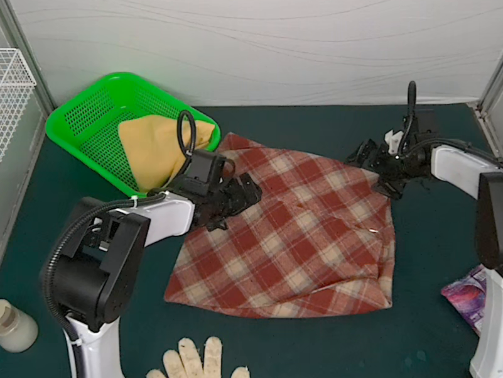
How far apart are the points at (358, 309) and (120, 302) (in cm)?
49.5
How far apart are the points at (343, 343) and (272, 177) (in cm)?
38.0
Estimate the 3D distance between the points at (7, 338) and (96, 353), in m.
0.338
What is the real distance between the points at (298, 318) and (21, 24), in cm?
89.1
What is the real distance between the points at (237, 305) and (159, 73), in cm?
62.6
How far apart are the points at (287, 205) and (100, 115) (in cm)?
54.8
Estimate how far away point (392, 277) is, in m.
0.909
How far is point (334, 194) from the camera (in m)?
1.050
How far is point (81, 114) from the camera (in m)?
1.143
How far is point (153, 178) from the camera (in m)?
1.012
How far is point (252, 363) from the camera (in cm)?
82.3
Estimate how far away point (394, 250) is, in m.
0.951
